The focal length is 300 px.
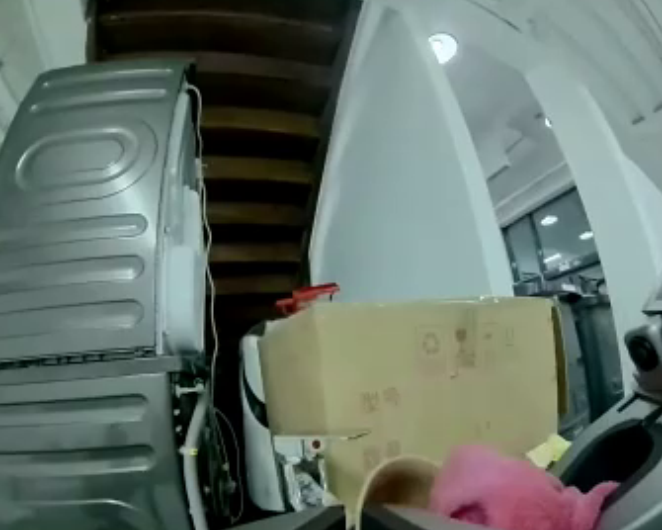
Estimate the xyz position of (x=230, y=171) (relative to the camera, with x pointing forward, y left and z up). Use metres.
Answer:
(1.689, 0.557, 0.537)

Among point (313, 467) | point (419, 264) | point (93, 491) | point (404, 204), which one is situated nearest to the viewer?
point (313, 467)

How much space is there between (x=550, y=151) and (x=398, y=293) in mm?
4394

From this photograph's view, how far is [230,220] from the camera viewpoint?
1819 millimetres

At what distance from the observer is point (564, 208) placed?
4406 millimetres

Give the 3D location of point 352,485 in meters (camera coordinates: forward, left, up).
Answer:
(0.303, -0.024, -0.272)

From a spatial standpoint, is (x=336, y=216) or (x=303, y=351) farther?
(x=336, y=216)

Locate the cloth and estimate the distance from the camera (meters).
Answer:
[520, 493], 0.070 meters

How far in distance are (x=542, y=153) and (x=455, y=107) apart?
13.469 ft

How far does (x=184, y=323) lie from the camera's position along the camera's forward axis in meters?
0.59

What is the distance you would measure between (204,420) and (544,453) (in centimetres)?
63.4

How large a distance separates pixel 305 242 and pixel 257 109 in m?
0.86

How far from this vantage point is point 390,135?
1339mm

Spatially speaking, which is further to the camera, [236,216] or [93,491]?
[236,216]

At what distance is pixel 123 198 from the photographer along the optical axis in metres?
0.60

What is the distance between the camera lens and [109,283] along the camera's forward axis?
1.734ft

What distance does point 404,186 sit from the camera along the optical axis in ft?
4.01

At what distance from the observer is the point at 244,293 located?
2106mm
